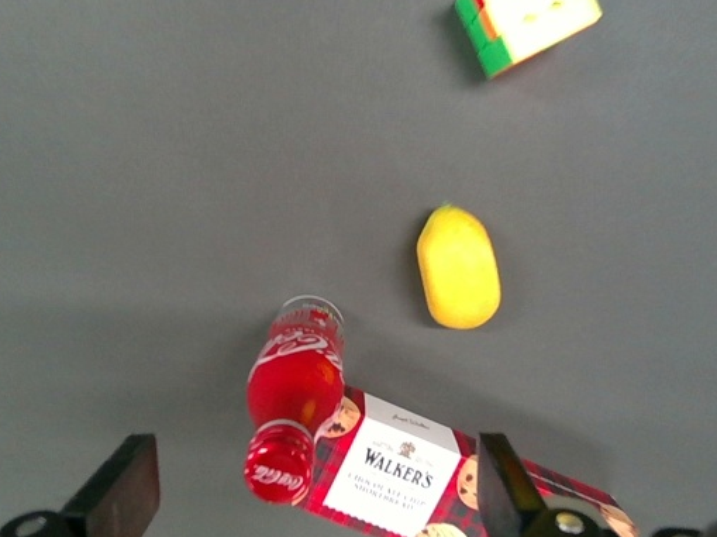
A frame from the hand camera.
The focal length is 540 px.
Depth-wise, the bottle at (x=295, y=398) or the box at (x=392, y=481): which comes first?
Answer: bottle
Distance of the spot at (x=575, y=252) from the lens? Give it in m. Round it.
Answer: 0.40
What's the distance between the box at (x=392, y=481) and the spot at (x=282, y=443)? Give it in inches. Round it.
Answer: 7
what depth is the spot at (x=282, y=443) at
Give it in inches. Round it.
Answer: 9
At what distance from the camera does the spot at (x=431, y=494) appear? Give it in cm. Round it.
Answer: 38
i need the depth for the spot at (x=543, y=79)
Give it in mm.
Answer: 373
